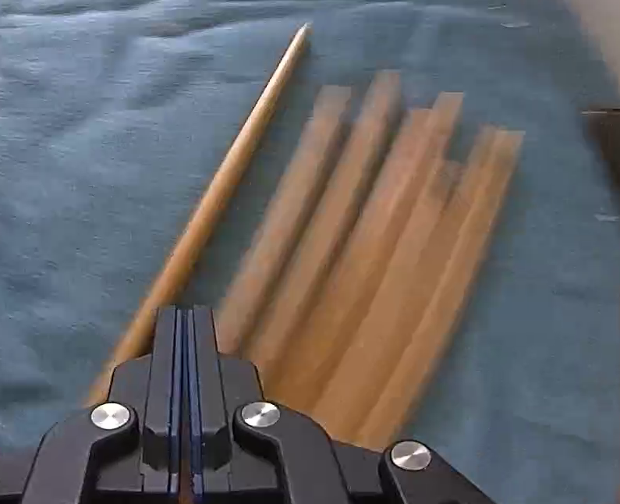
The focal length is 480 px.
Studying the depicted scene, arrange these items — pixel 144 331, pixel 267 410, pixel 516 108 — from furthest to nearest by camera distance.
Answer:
pixel 516 108
pixel 144 331
pixel 267 410

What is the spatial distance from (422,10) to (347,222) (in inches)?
5.58

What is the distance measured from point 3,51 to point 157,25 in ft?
0.20

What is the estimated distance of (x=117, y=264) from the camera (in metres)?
0.13

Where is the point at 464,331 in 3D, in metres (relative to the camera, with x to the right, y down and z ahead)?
(0.056, 0.028, 0.164)

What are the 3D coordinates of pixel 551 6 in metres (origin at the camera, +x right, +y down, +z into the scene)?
(0.198, -0.172, 0.299)

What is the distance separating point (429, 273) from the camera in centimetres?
16.4

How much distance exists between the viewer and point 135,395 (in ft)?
0.28

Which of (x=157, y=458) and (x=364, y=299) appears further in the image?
(x=364, y=299)

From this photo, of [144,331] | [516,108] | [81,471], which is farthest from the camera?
[516,108]

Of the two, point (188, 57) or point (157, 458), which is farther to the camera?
point (188, 57)

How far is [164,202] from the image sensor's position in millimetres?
140

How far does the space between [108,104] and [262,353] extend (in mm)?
95

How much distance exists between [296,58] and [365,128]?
0.04 meters

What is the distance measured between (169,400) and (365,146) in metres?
0.12

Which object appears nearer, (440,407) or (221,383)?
(221,383)

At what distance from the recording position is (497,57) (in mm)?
235

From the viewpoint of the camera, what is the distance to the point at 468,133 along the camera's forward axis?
0.20 m

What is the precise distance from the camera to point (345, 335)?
0.15 metres

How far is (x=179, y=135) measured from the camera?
0.15 m

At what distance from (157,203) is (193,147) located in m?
0.02

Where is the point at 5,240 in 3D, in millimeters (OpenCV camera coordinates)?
(-86, -2, 117)

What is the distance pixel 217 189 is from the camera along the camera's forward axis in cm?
14.5
